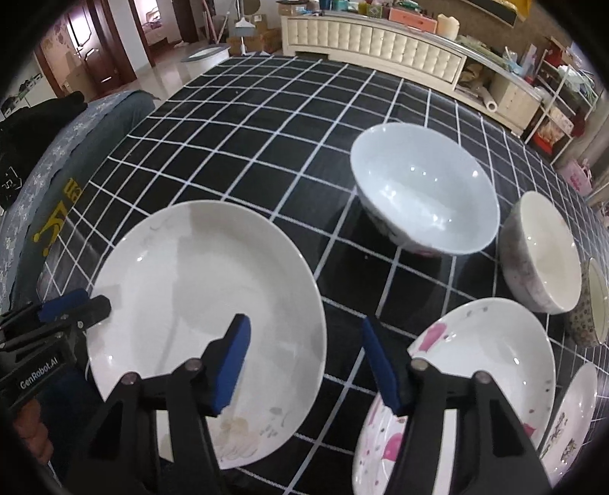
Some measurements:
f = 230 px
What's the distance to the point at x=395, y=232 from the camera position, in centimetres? 12
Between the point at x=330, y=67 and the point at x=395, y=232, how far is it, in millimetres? 353
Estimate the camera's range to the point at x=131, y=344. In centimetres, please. 13
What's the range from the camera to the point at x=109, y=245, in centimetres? 18
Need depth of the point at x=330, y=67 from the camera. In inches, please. 12
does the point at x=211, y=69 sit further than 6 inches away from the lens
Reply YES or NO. YES.
